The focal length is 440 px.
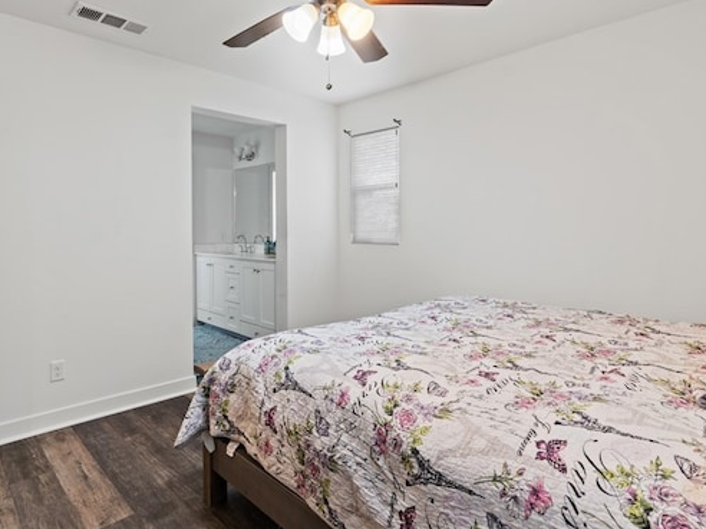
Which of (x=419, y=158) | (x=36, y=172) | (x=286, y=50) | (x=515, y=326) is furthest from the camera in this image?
(x=419, y=158)

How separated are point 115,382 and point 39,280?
2.78ft

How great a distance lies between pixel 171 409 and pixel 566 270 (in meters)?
2.88

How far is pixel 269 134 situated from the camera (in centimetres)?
540

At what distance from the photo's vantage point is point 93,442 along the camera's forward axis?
2525 millimetres

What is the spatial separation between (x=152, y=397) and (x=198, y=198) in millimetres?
3222

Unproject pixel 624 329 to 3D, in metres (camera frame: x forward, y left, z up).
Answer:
(2.16, -1.28, -0.31)

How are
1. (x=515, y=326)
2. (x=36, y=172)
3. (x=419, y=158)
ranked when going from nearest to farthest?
(x=515, y=326) < (x=36, y=172) < (x=419, y=158)

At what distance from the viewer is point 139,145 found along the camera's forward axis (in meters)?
3.07

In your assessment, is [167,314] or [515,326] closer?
[515,326]

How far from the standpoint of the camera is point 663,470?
898 mm

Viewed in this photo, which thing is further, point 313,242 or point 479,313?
point 313,242

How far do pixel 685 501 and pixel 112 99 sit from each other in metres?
3.43

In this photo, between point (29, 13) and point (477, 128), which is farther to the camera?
point (477, 128)

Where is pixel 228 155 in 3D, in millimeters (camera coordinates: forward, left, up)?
(6002, 1703, 1487)

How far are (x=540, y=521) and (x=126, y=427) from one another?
103 inches

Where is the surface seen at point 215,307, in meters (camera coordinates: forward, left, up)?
(5.42, 1.71, -0.54)

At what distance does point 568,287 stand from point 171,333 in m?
2.86

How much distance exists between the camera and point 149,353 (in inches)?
125

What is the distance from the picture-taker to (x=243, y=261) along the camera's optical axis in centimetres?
489

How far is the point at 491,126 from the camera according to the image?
340 centimetres

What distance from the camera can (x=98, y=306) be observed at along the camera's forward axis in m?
2.91

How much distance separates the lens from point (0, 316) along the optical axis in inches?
99.2
